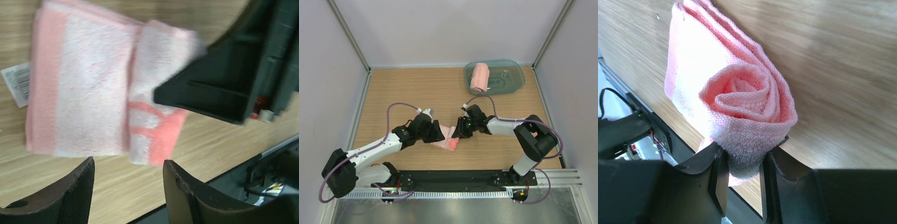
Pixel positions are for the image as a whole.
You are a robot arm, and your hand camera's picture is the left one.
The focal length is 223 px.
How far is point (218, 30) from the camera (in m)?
0.27
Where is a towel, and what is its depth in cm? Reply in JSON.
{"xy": [81, 96], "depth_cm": 18.3}
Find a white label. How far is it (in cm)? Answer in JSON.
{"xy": [16, 85], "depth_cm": 17.1}
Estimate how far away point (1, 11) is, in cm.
15.4
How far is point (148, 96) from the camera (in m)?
0.20
